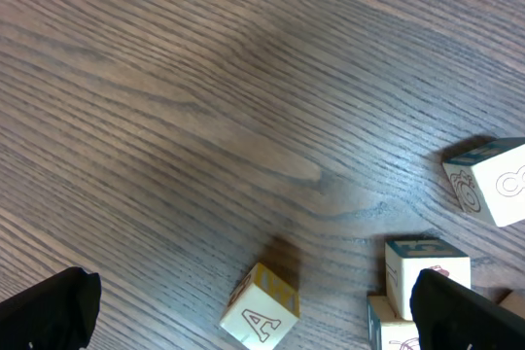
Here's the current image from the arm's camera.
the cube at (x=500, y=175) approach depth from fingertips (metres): 0.053
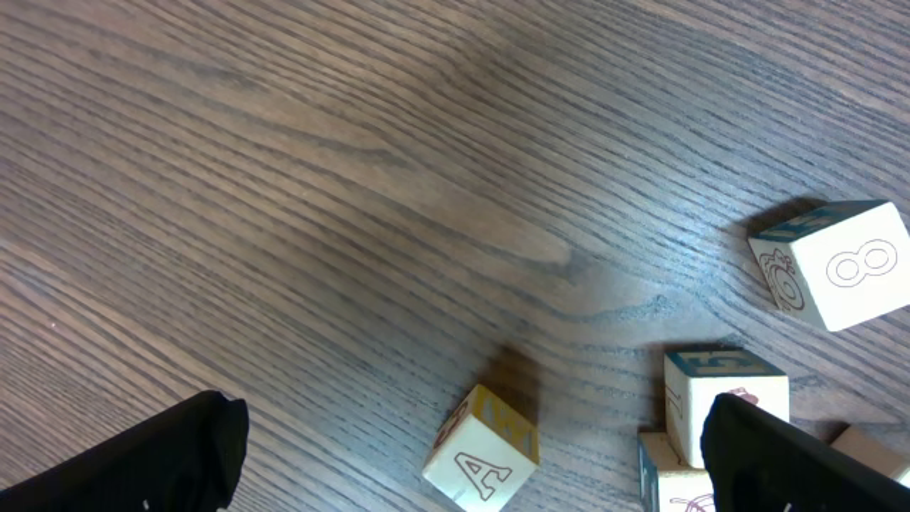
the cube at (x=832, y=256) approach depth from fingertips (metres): 0.052
